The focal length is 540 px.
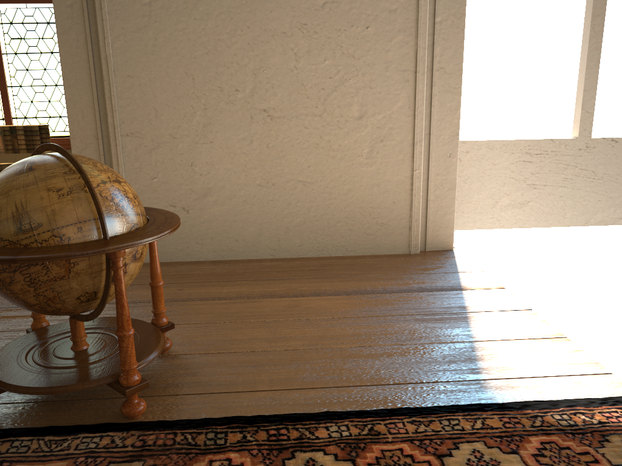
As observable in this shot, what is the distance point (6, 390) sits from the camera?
2.79 metres

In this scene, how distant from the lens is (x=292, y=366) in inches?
136

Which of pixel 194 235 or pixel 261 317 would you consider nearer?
pixel 261 317

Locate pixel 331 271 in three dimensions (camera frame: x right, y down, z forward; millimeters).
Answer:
(202, 276, 5348)

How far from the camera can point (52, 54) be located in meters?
6.08

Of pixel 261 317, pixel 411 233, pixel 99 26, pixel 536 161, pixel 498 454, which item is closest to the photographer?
pixel 498 454

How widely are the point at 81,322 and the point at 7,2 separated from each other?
14.9 feet

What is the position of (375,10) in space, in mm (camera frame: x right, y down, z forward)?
(633, -2290, 5270)

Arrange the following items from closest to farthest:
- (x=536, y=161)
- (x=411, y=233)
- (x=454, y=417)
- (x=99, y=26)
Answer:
(x=454, y=417) < (x=99, y=26) < (x=411, y=233) < (x=536, y=161)

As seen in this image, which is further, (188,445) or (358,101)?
(358,101)

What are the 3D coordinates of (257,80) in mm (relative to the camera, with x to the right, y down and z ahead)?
(-529, -1628, 5362)

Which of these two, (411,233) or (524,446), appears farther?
(411,233)

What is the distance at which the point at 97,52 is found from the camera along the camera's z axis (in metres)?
5.28

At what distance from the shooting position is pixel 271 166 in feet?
18.3

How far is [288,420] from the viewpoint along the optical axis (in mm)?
2805

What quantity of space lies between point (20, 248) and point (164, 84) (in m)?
3.18

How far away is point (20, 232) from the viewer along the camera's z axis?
2586mm

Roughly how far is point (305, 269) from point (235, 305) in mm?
1119

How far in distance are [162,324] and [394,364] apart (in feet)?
5.07

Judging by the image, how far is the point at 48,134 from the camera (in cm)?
596

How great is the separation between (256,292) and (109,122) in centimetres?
231

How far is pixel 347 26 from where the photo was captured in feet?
17.4

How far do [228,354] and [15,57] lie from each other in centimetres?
465
